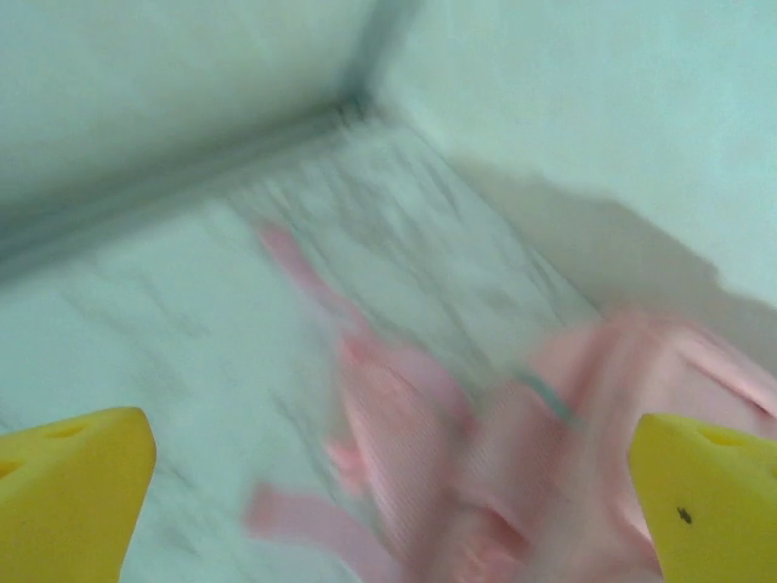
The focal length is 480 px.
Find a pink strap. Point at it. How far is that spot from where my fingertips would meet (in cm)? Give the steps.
Where the fingertips would meet: pixel (391, 437), depth ~ 9.5 cm
Pink strap: pixel (300, 519), depth ~ 26.8 cm
Forward = object depth - fingertip depth = 26.8 - 9.5 = 17.3 cm
Right of the fingertips ~ -5.0 cm
Down from the fingertips ~ 10.0 cm
Straight-line distance = sqrt(forward**2 + right**2 + down**2) = sqrt(17.3**2 + (-5.0)**2 + 10.0**2) = 20.6 cm
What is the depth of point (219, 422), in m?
0.276
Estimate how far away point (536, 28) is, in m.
0.409
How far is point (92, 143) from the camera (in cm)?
33.0
